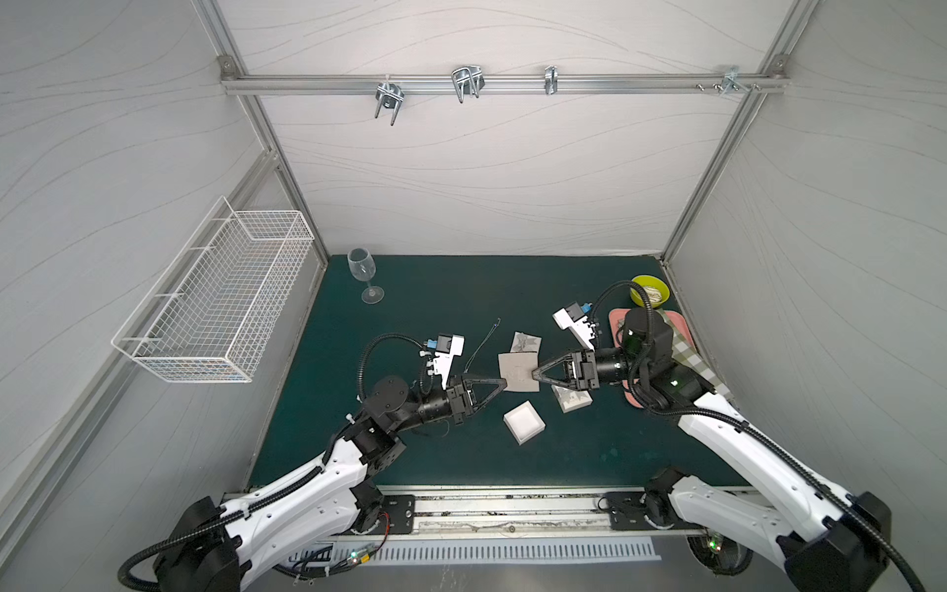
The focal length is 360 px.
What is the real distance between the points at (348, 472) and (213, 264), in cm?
49.6
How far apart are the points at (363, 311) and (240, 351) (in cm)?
53.6
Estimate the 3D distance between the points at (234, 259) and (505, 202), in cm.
71.7
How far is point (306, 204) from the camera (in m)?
1.09
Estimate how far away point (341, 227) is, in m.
1.16
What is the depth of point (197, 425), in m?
0.71
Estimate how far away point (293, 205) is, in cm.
106.3
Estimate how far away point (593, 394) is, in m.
0.90
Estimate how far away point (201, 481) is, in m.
0.72
